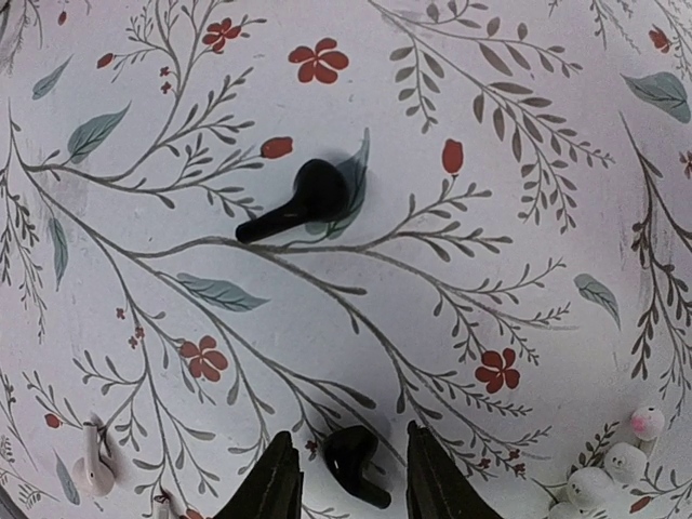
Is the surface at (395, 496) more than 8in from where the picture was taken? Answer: No
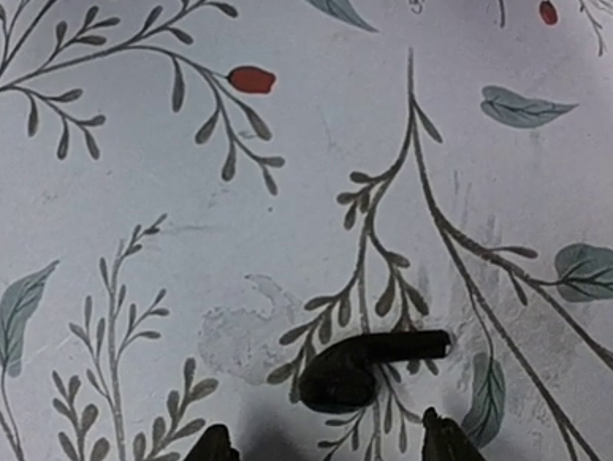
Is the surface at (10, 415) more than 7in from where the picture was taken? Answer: No
